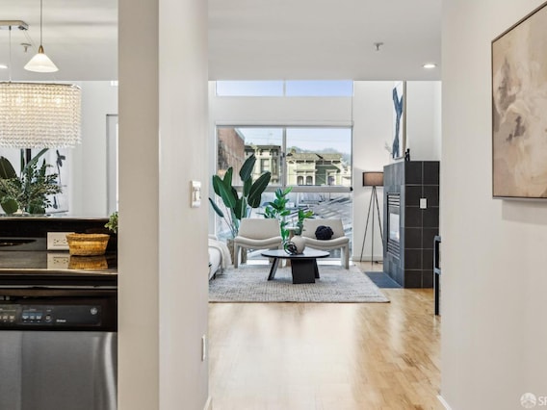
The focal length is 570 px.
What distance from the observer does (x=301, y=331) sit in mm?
4838

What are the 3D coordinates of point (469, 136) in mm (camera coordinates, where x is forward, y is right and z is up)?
(2551, 883, 310)

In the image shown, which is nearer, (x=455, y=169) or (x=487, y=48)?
(x=487, y=48)

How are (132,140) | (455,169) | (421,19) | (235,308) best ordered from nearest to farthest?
(132,140) → (455,169) → (421,19) → (235,308)

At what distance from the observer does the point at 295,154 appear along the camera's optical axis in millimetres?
9779

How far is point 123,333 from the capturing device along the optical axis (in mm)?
1847

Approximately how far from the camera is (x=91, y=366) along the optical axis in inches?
75.6

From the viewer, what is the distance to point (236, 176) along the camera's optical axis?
9.68 meters

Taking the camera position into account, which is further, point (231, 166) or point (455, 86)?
point (231, 166)

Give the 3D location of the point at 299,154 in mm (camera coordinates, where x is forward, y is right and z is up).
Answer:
(9778, 457, 872)

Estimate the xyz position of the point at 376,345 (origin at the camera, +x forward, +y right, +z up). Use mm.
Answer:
(4389, 794, -1085)

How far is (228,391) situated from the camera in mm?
3312

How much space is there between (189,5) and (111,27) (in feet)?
8.09

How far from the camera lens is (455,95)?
2.75 m

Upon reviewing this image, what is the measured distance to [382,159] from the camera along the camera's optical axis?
31.7 feet

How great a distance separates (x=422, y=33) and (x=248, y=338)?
279cm

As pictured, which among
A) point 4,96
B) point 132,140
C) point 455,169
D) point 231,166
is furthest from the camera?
point 231,166

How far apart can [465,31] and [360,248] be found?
7.35 meters

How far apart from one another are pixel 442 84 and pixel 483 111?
2.13 ft

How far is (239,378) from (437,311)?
2611mm

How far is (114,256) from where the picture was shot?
2432 mm

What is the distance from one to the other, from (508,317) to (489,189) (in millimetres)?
522
